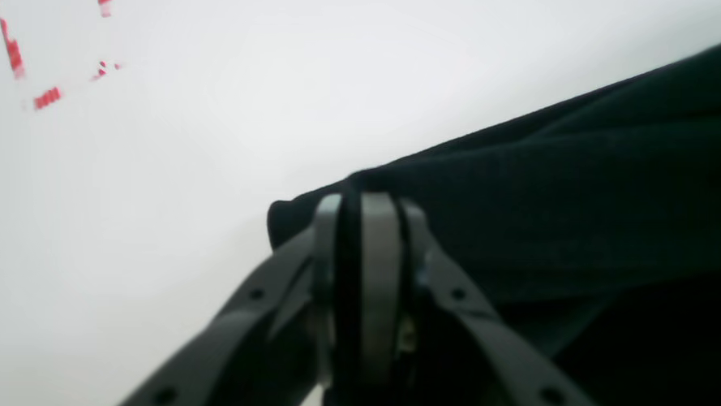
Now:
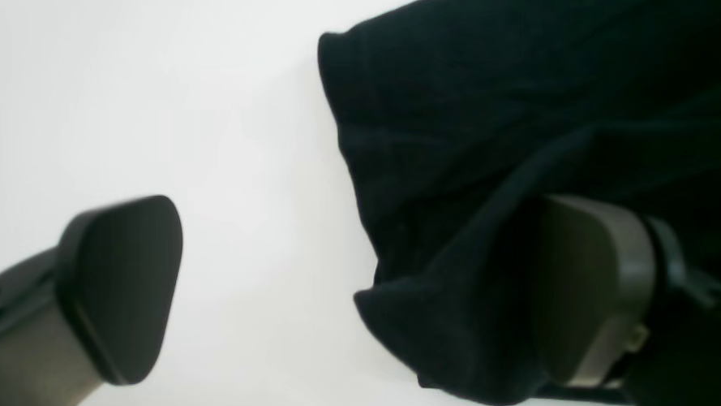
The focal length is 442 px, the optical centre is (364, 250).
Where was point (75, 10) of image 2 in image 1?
[59, 173]
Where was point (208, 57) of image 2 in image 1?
[166, 223]
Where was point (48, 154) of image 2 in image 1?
[22, 286]
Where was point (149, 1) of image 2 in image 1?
[121, 174]
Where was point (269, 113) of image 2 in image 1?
[213, 272]
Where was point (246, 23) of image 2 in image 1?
[197, 201]
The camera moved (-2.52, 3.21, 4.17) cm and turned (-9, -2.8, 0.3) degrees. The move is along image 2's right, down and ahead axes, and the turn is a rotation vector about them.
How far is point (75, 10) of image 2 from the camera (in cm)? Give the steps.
Same point in image 1: (59, 173)
Lens distortion: small
Without the rotation = (59, 173) rotated by (9, 2.8, -0.3) degrees = (78, 104)
Parallax in y = 104 - 10 = 94 px
Pixels from centre = 104 - 250 = -146 px
Depth = (focal length * move down - pixels from centre * move ahead) / parallax = (442 * 3.21 - (-146) * 4.17) / 94 = (1418.82 - (-608.82)) / 94 = 2027.64 / 94 = 21.6 cm
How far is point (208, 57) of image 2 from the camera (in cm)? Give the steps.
Same point in image 1: (166, 223)
Lens distortion: small
Without the rotation = (166, 223) rotated by (9, 2.8, -0.3) degrees = (187, 154)
Parallax in y = 154 - 57 = 97 px
Pixels from centre = 154 - 250 = -96 px
Depth = (focal length * move down - pixels from centre * move ahead) / parallax = (442 * 3.21 - (-96) * 4.17) / 97 = (1418.82 - (-400.32)) / 97 = 1819.14 / 97 = 18.8 cm
